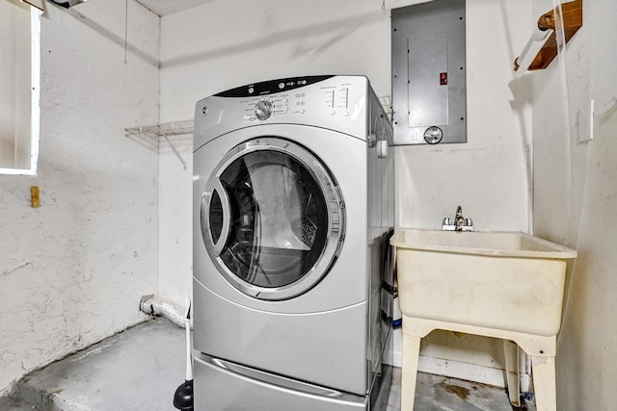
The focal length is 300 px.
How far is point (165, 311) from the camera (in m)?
2.195
